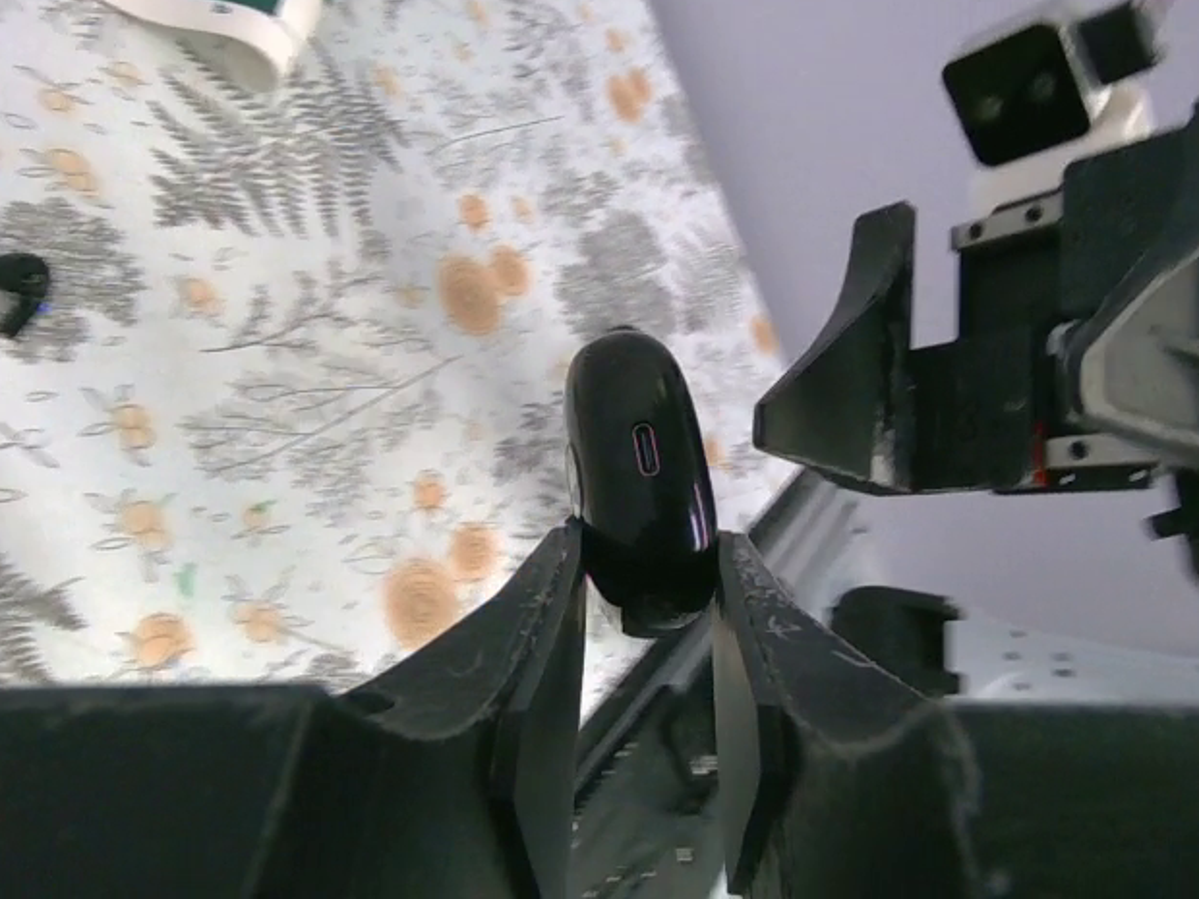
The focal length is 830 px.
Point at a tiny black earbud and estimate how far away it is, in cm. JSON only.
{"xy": [20, 275], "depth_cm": 27.4}
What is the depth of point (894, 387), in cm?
26.4
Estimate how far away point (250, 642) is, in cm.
31.5
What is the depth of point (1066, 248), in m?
0.249
